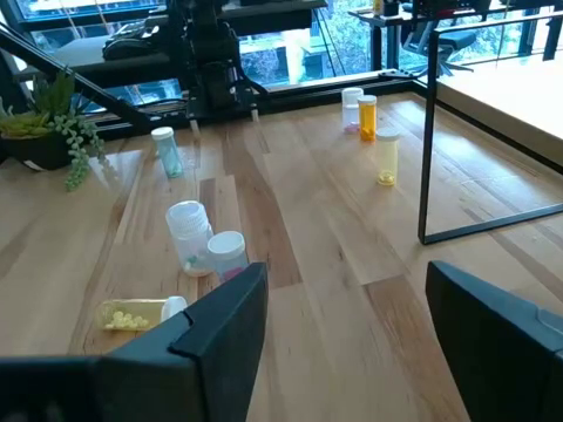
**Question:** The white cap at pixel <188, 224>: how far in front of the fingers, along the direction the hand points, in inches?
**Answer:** about 7.4in

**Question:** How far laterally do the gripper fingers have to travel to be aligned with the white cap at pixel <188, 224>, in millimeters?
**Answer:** left: 115mm

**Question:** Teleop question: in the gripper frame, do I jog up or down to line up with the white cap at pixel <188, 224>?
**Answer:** down

